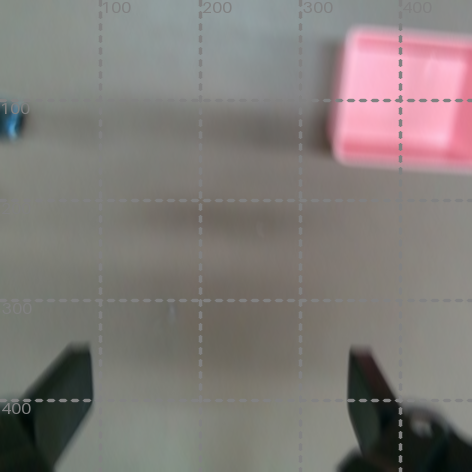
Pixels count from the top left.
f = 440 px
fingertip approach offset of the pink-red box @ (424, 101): 29 cm
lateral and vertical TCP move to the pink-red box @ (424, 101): Right 19 cm, up 13 cm
